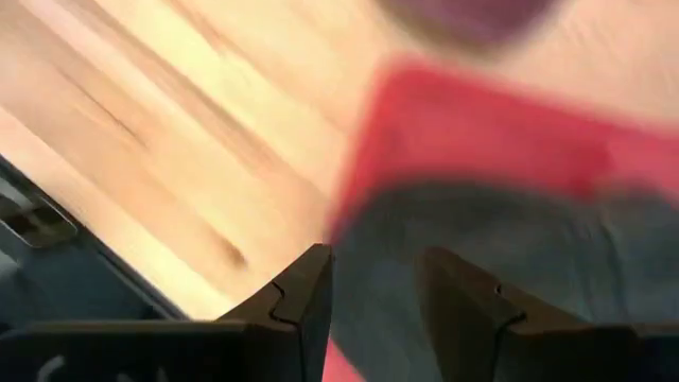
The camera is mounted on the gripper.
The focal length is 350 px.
<question>Sliding the red bin seen at column 467, row 117 straight sideways out of the frame, which way is the longer trip, left or right?
A) left B) right</question>
<answer>A)</answer>
<question>If the robot grabbed at the view's centre and missed the red bin seen at column 467, row 117, on which side of the red bin seen at column 467, row 117 did that attempt land, left or right?
A) right B) left</question>
<answer>B)</answer>
